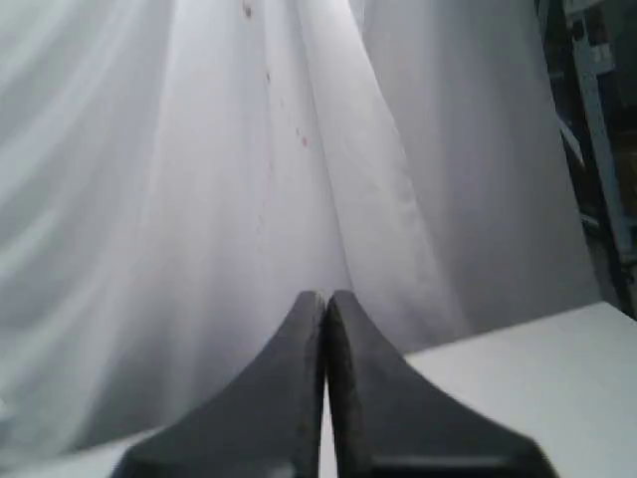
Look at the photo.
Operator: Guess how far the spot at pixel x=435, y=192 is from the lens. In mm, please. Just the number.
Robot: 857
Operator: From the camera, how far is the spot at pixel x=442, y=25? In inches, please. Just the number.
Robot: 32.6
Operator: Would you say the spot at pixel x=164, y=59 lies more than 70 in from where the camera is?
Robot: Nope.
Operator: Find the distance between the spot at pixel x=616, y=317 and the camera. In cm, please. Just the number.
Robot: 63.7
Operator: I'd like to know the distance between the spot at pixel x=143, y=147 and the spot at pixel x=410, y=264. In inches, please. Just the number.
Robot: 20.0
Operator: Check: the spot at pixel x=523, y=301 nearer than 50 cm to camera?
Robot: Nope.
